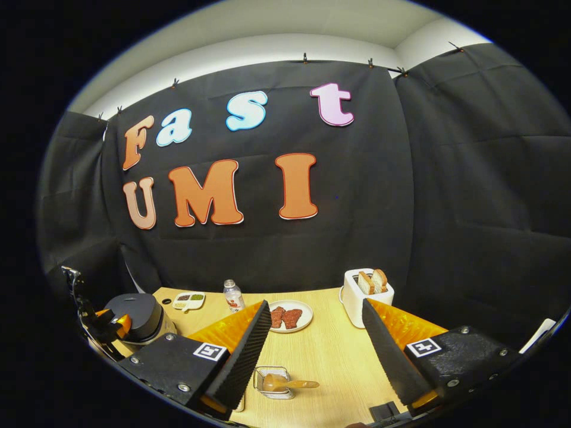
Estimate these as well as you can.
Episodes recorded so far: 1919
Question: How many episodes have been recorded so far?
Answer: So far, 1919 episodes have been recorded.

Question: The spot at (451, 291) vs the divided white dish at (188, 301): is the first one nearer the camera?
Answer: yes

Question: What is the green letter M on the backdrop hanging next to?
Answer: The letter M is orange, not green, and it hangs between the U and the I.

Question: What's the depth of the spot at (317, 254) in this frame in cm?
Answer: 81.9

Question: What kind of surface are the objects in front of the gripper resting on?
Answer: They are resting on a light wood-coloured tabletop.

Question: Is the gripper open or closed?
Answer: The gripper is open, with a wide gap between its two fingers.

